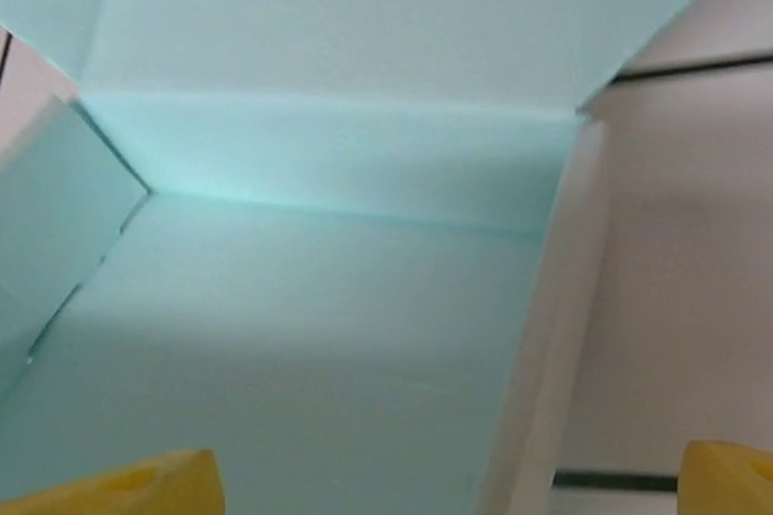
Is the box at <298, 245> within a radius of 20 cm around the gripper fingertips?
(A) Yes (B) No

(A) Yes

How far is the tile at <764, 318> displaced sideways from the gripper fingers?
(A) 7.1 cm to the right (B) 7.1 cm to the left

(A) 7.1 cm to the right

Forward gap along the tool axis between gripper tips and the tile at <764, 318>?
(A) 18.3 cm (B) 7.8 cm (C) 12.0 cm (D) 5.1 cm

(D) 5.1 cm

